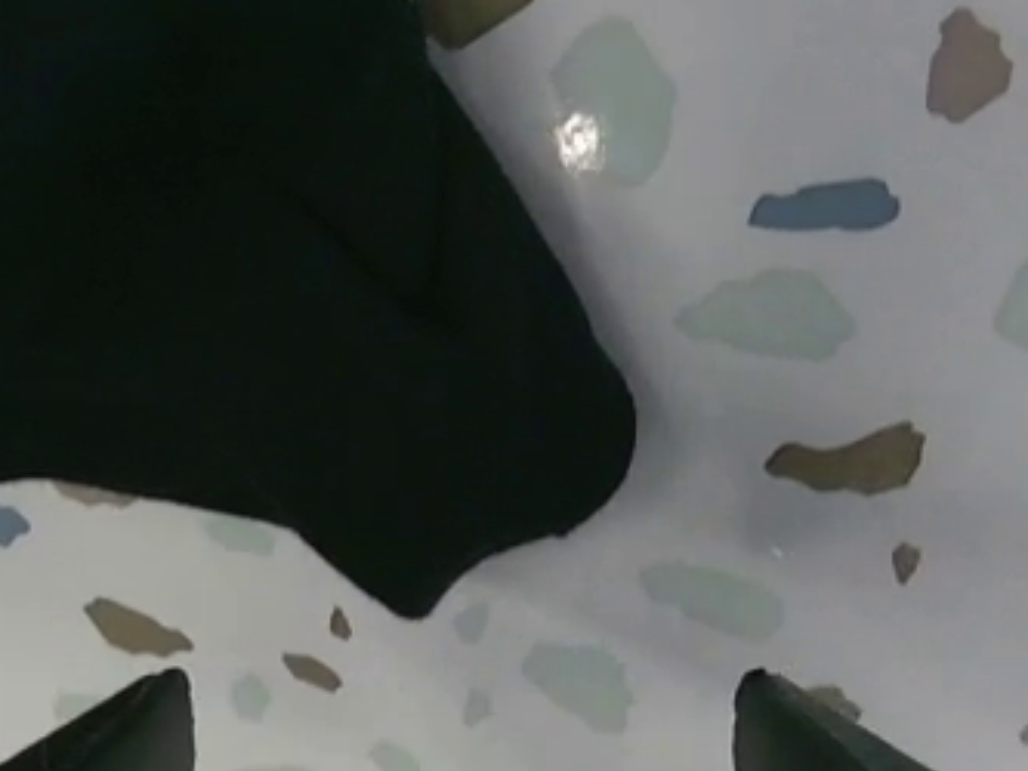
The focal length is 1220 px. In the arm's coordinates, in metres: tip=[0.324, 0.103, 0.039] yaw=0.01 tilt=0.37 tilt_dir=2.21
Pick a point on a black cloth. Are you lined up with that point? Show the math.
Black cloth: pixel (205, 245)
Spot straight below the gripper: (515, 558)
Error right in the picture: about -0.033 m
Error up in the picture: about 0.050 m
Picture right, in the arm's axes = (cos(yaw), sin(yaw)) = (cos(0.01), sin(0.01)) = (1.000, 0.010)
Picture up, in the arm's axes = (-sin(yaw), cos(yaw)) = (-0.010, 1.000)
Move = error right * picture right + error up * picture up = -0.033 * (1.000, 0.010) + 0.050 * (-0.010, 1.000) = (-0.034, 0.050) m
Goal = tip + move = (0.324, 0.103) + (-0.034, 0.050) = (0.290, 0.153) m
Length of the move = sqrt((-0.034)^2 + 0.050^2) = 0.060 m
Lined up (within 0.02 m)? 0.060 >= 0.02, so no
